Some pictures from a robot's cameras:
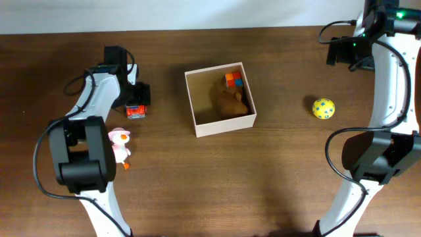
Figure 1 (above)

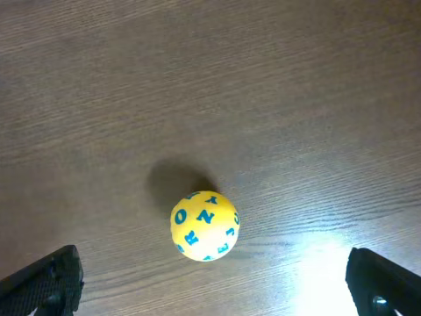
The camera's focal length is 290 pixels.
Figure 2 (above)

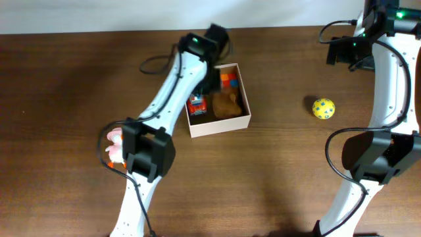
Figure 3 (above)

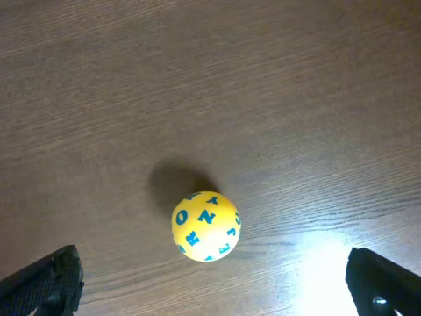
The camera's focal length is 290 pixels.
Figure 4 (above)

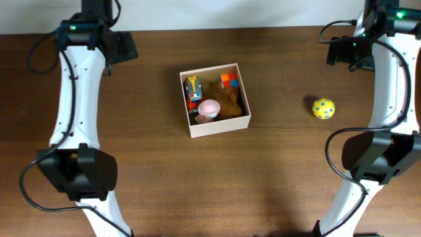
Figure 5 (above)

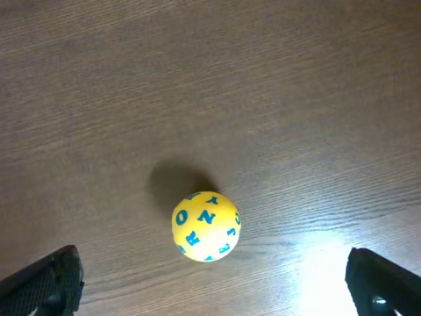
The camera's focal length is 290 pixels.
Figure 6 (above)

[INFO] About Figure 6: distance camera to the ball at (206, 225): 24.6 centimeters.
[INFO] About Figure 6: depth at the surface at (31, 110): 28.8 centimeters.
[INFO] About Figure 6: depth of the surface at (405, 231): 32.3 centimeters.
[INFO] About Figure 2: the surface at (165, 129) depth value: 29.5 centimeters.
